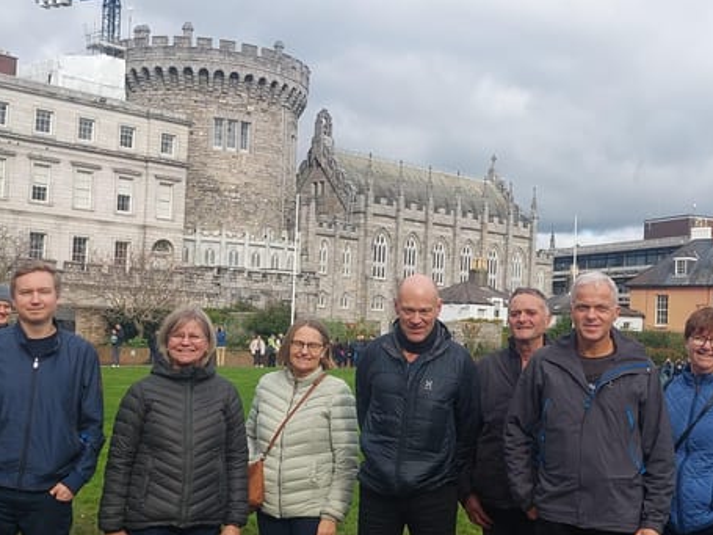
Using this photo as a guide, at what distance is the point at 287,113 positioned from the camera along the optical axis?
65.0 metres

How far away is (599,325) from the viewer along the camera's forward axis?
461cm

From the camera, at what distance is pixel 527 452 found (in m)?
4.70

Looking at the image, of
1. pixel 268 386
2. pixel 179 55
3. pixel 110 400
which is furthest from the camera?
pixel 179 55

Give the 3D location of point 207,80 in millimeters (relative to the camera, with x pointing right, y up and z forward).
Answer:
(-8939, 11403, 62132)

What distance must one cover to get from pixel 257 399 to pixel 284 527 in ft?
2.39

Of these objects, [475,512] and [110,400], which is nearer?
[475,512]

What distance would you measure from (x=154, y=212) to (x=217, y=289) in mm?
7757

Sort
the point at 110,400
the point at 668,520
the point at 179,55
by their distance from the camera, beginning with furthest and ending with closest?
the point at 179,55
the point at 110,400
the point at 668,520

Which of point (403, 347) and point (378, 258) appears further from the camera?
point (378, 258)

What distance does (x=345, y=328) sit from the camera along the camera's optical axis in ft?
175

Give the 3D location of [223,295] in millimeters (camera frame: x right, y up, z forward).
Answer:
(-7090, -1582, 54069)

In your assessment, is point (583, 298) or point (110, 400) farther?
point (110, 400)

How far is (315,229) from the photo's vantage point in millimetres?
66163

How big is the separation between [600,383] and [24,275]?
10.1 feet

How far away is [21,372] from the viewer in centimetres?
526

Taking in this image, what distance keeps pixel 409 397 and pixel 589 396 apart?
950 millimetres

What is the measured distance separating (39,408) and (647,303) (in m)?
55.1

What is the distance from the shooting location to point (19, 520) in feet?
16.9

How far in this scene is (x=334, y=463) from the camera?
533 centimetres

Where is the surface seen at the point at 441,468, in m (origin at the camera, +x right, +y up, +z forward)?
(0.44, -1.04, 4.94)

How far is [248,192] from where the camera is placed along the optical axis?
62.5m

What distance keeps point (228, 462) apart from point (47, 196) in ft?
174
